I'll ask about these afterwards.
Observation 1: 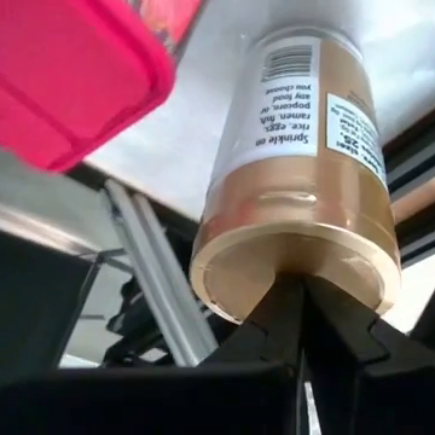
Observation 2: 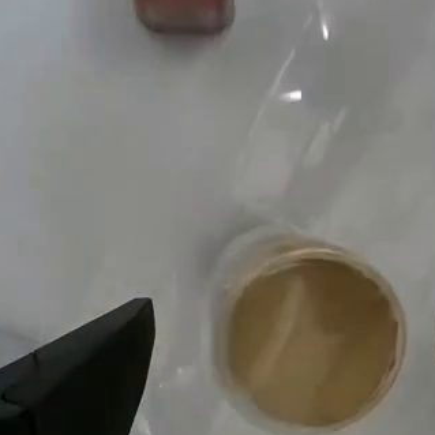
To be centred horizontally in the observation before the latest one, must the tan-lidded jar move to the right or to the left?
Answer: Left.
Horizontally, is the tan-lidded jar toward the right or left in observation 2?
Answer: Right.
